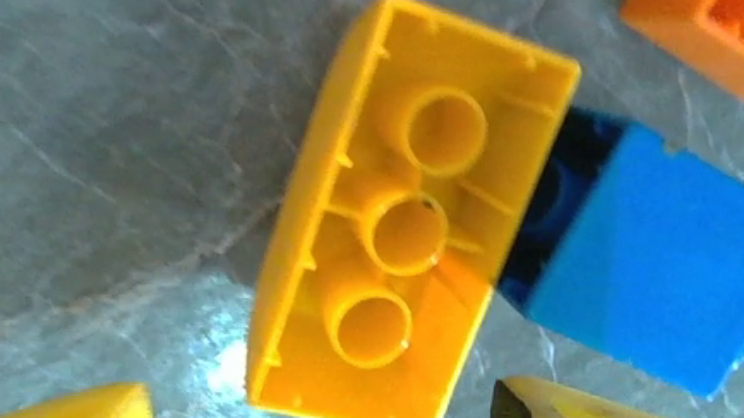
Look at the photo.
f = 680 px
With the origin at the yellow rectangular plastic brick at pixel (x=412, y=214) and x increasing to the left in the image, is the blue square brick at pixel (x=669, y=266)'s x coordinate negative or positive?

negative

If we want the blue square brick at pixel (x=669, y=266) and the yellow rectangular plastic brick at pixel (x=412, y=214) less likely to touch, which way should the yellow rectangular plastic brick at pixel (x=412, y=214) be nudged sideways in the picture, right or left?

left

